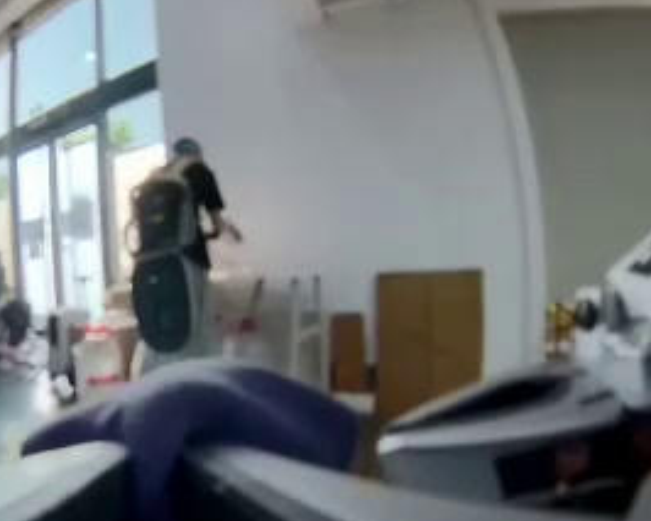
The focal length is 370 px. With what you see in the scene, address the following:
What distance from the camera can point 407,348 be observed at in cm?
227.7

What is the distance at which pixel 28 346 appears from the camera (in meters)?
2.35

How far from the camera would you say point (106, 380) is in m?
1.62

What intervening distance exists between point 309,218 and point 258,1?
63.09 inches

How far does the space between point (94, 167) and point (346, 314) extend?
104.76 inches

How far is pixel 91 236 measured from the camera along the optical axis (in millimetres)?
2996

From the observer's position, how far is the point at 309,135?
7.731 ft

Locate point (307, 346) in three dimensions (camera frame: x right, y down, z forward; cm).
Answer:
(-9.5, 52.0, 231.2)

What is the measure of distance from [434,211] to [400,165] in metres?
0.32

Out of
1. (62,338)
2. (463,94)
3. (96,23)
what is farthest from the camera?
(96,23)

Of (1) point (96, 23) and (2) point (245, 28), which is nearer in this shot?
(2) point (245, 28)

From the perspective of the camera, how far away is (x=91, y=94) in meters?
2.88

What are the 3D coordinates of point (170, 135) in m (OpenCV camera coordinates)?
(-1.090, -0.962, 2.525)

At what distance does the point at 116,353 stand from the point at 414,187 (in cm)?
192.6

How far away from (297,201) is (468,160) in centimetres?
102.1

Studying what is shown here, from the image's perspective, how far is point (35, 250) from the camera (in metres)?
3.12

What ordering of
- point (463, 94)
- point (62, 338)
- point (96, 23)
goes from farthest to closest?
point (96, 23) → point (463, 94) → point (62, 338)

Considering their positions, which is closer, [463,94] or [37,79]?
[463,94]

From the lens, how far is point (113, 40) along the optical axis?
9.679 feet

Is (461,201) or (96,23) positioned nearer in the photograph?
(461,201)

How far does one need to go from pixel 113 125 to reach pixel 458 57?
2.87m

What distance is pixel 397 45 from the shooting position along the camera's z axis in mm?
2235

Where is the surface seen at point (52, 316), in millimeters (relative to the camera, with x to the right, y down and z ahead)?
(-1671, 374, 1865)
